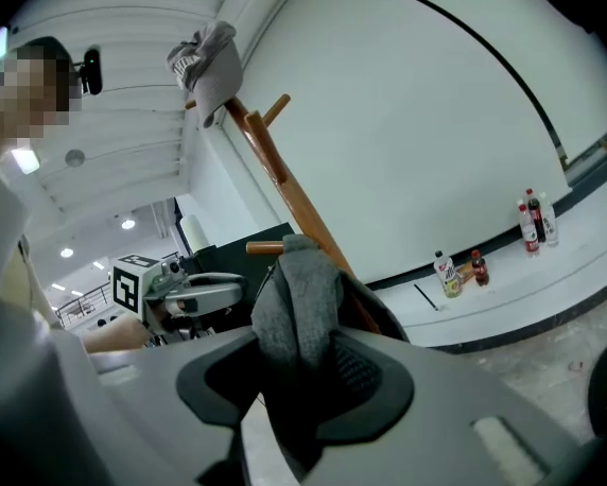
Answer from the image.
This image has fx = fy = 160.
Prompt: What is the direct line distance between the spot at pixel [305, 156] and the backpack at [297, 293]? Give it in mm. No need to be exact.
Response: 1080

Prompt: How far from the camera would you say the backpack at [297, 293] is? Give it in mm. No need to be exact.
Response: 96

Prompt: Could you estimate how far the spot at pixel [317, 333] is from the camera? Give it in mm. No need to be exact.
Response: 84

